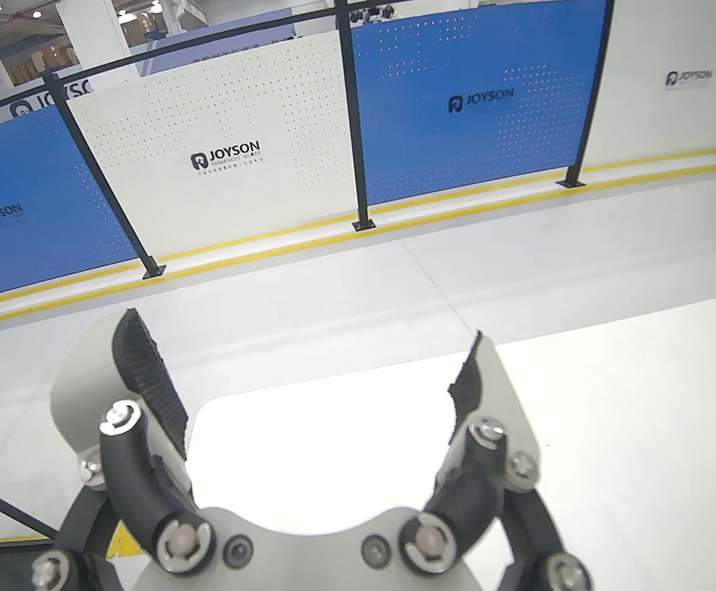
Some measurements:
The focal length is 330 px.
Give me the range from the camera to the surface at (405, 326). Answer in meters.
1.417 meters
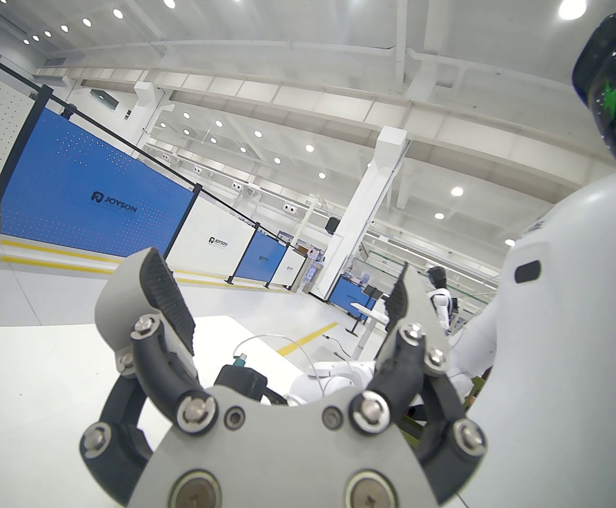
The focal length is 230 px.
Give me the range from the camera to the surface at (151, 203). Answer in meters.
2.239 meters
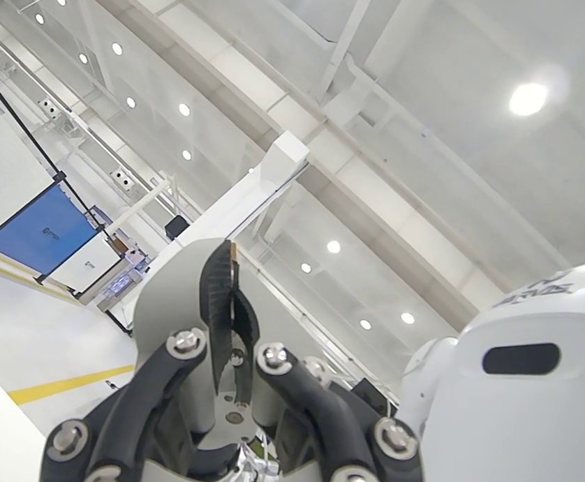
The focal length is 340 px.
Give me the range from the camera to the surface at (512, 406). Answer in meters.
0.238 meters
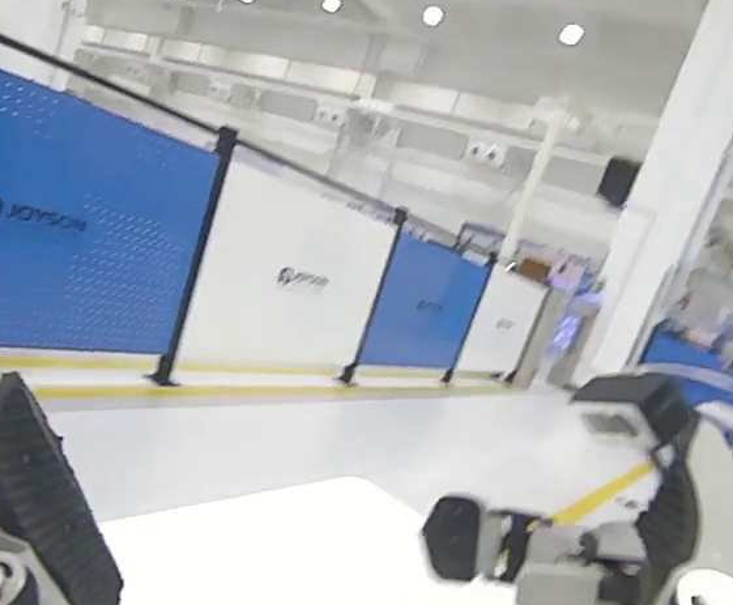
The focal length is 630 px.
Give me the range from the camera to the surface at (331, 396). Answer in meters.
3.533 meters
